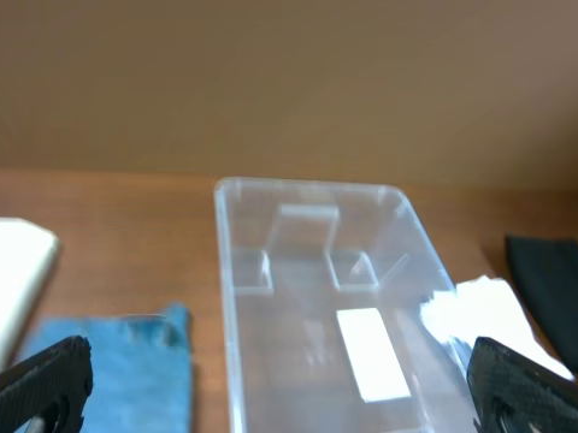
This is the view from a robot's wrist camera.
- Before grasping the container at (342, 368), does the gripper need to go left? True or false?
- false
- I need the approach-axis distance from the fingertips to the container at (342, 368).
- 11.6 inches
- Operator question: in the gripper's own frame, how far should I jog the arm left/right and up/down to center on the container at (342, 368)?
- right: 3.0 inches; down: 12.8 inches
